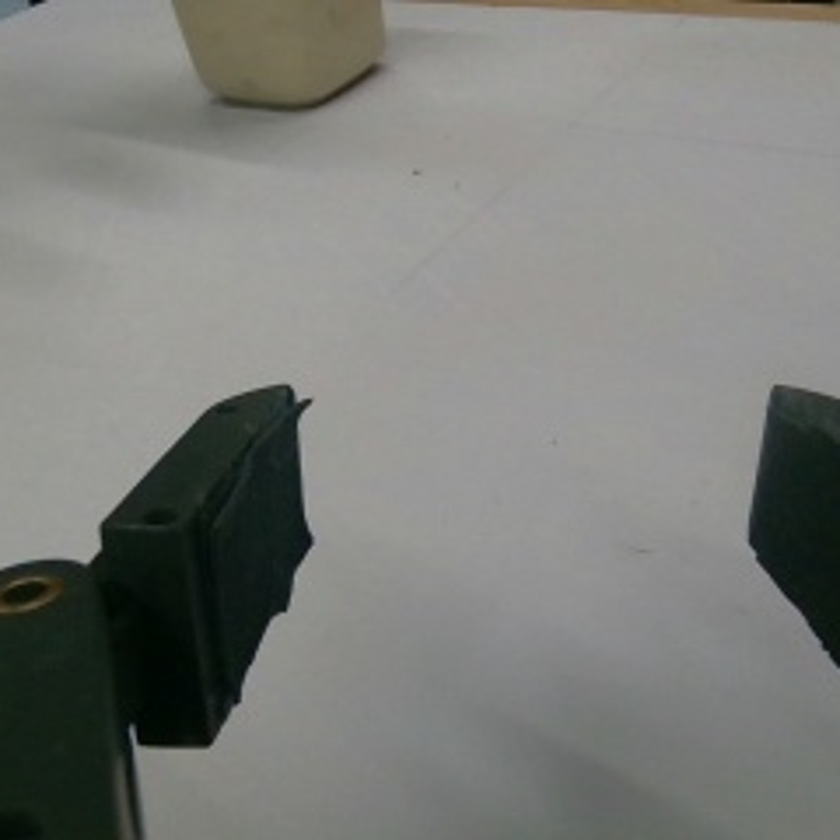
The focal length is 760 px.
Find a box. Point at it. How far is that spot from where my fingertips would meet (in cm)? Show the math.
Where the fingertips would meet: at (528, 463), depth: about 11.2 cm
Box: at (278, 50), depth: about 34.3 cm
Ahead = object depth - fingertip depth = 34.3 - 11.2 = 23.1 cm
Right of the fingertips: about -9.5 cm
Down from the fingertips: about -17.3 cm
Total distance = sqrt(ahead^2 + right^2 + down^2) = sqrt(23.1^2 + (-9.5)^2 + (-17.3)^2) = 30.4 cm
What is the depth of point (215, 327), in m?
0.240
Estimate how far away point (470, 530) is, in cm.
17.0
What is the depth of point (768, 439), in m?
0.098
